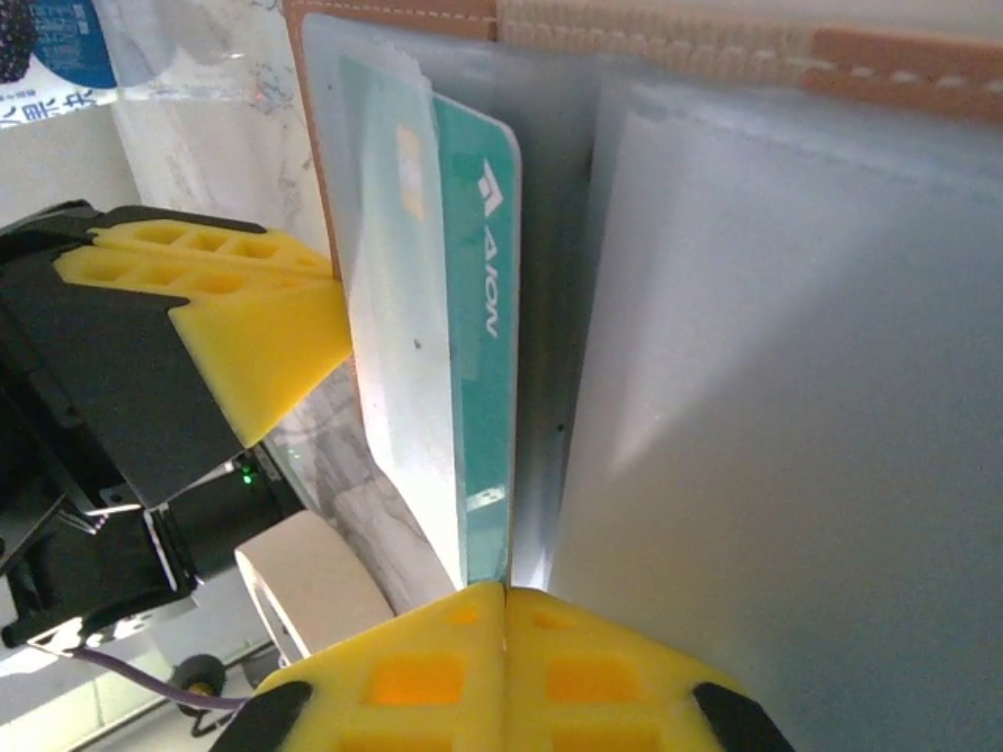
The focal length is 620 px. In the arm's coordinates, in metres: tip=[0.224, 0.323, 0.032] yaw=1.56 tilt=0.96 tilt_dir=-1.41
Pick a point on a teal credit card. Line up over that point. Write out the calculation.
Teal credit card: at (478, 149)
Spot straight below the gripper: (565, 582)
Offset right in the image ≈ -0.010 m
Offset up in the image ≈ 0.066 m
Image right, in the arm's axes = (cos(yaw), sin(yaw)) = (cos(1.56), sin(1.56)) = (0.011, 1.000)
Image up, in the arm's axes = (-sin(yaw), cos(yaw)) = (-1.000, 0.011)
Move = offset right × image right + offset up × image up = -0.010 × (0.011, 1.000) + 0.066 × (-1.000, 0.011) = (-0.066, -0.009) m
New position = tip + move = (0.224, 0.323) + (-0.066, -0.009) = (0.158, 0.314) m
Distance to move = √((-0.066)² + (-0.009)²) = 0.067 m
Lined up before the move (within 0.02 m)? 0.067 ≥ 0.02, so no
